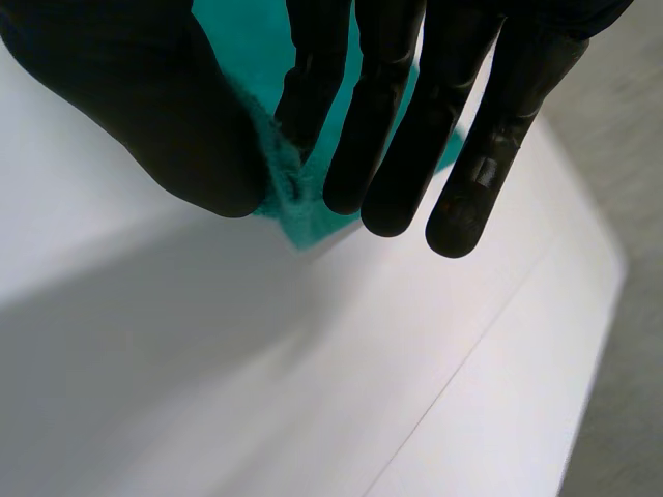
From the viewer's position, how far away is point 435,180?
1.208 ft

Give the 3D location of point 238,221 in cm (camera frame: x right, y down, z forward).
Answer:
(-4.9, -1.3, 22.7)

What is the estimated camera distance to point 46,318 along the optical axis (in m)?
0.157

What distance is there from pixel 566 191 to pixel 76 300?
0.618 m

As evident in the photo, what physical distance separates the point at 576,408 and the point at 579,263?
0.678 ft

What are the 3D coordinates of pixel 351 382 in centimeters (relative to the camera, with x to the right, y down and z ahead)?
(1.4, 7.9, 23.4)

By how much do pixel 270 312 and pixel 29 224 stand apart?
0.115 meters

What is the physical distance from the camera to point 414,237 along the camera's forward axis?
0.319 metres

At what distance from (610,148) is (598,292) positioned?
226 millimetres

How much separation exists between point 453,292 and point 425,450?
12.2 centimetres

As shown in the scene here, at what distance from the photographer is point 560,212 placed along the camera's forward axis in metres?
0.535

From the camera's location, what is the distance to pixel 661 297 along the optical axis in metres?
0.614

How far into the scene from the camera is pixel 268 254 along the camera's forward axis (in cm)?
23.2

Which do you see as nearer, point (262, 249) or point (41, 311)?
point (41, 311)

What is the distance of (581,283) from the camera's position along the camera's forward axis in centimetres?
48.7

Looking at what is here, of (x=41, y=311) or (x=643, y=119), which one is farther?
(x=643, y=119)

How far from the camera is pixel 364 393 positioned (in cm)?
23.6

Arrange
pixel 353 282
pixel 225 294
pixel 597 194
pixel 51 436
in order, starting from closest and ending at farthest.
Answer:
1. pixel 51 436
2. pixel 225 294
3. pixel 353 282
4. pixel 597 194

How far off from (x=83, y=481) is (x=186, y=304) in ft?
0.254

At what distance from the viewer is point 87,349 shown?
162 millimetres

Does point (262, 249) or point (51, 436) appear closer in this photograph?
point (51, 436)

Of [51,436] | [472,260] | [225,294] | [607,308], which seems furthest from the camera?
[607,308]

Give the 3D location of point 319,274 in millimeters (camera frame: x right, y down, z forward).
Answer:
(-5, 18, 249)
